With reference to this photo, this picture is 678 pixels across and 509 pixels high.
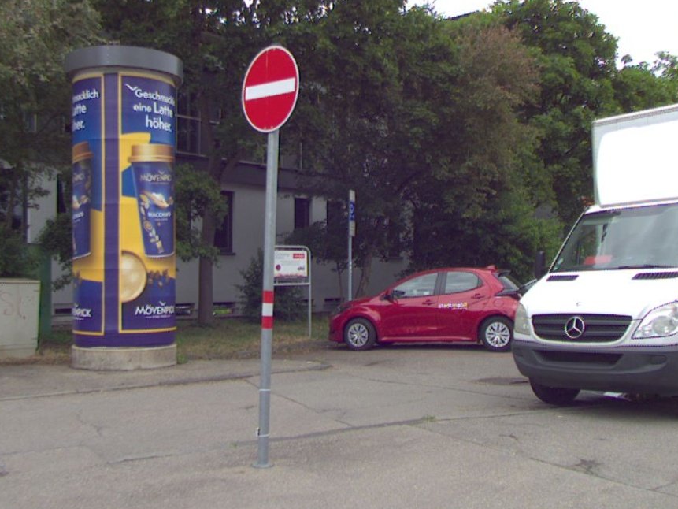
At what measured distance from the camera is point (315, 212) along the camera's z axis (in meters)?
24.8

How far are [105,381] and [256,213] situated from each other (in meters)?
13.8

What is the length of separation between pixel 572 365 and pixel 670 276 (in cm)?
124

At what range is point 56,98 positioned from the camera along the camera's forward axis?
11.9 meters

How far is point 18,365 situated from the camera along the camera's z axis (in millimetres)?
10298

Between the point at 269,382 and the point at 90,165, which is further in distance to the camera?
the point at 90,165

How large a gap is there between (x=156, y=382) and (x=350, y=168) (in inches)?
554

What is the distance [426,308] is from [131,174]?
6188mm

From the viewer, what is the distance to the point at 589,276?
8.24m

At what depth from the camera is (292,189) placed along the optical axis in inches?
945

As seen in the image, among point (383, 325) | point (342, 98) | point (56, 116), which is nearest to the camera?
point (56, 116)

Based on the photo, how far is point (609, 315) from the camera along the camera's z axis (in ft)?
24.7

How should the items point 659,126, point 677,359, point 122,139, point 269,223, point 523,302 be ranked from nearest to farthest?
point 677,359
point 523,302
point 659,126
point 122,139
point 269,223

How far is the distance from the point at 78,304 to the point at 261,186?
13.0 metres

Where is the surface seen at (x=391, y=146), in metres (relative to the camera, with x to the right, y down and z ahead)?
(1.16, -2.30, 17.46)

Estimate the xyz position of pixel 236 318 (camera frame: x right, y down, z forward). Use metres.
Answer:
(-2.53, 1.51, 19.08)

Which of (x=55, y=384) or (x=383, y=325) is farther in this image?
(x=383, y=325)

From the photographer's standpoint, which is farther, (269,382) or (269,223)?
(269,223)

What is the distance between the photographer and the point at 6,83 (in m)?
10.8

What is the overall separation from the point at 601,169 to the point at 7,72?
7586 mm

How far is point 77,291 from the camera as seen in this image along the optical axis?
10386 millimetres

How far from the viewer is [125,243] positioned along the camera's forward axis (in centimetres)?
1024

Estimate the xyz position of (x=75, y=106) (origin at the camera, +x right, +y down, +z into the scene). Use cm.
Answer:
(-358, -192, 1043)
